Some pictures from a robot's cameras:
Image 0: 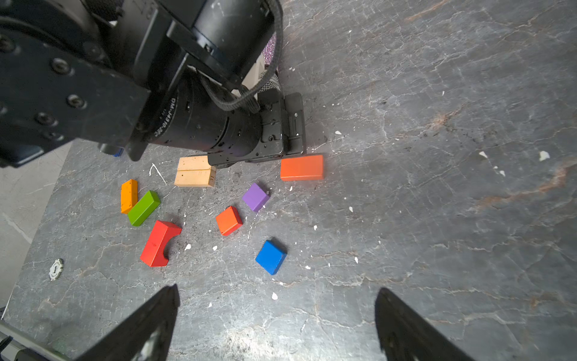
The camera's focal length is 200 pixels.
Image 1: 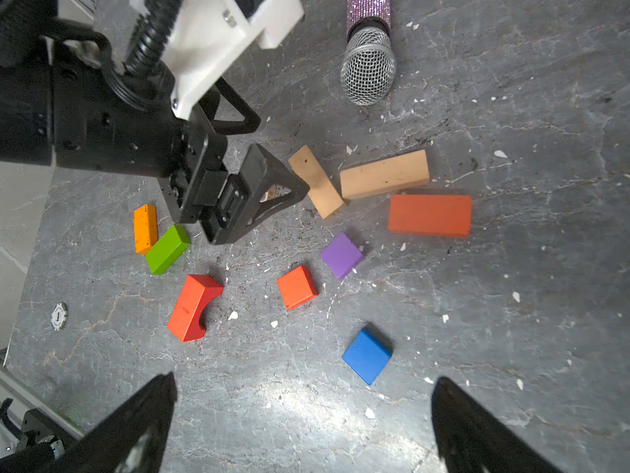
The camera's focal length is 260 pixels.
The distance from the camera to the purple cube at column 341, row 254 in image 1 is 23.8 cm.
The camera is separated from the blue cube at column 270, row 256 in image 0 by 26.0 cm.
